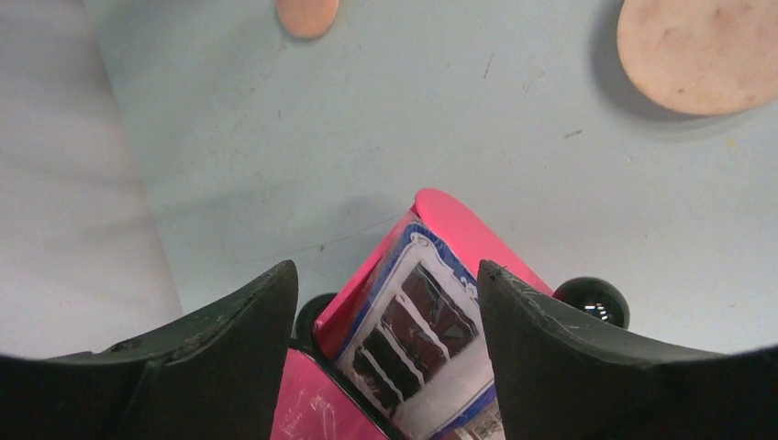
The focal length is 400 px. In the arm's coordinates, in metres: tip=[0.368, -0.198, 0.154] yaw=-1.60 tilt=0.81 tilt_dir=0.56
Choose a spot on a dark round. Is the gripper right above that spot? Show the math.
Dark round: pixel (590, 293)
Where the gripper would land: (420, 248)
Error right in the image: about 0.067 m
Error up in the image: about -0.014 m
Image right, in the arm's axes = (cos(yaw), sin(yaw)) = (cos(-1.60), sin(-1.60)) = (-0.029, -1.000)
Image up, in the arm's axes = (-sin(yaw), cos(yaw)) = (1.000, -0.029)
Move = error right * image right + error up * image up = 0.067 * (-0.029, -1.000) + (-0.014) * (1.000, -0.029) = (-0.016, -0.067) m
Target = tip + move = (0.368, -0.198) + (-0.016, -0.067) = (0.352, -0.265) m
Length of the move = sqrt((-0.016)^2 + (-0.067)^2) = 0.069 m
Lined up (within 0.02 m)? 0.069 >= 0.02, so no
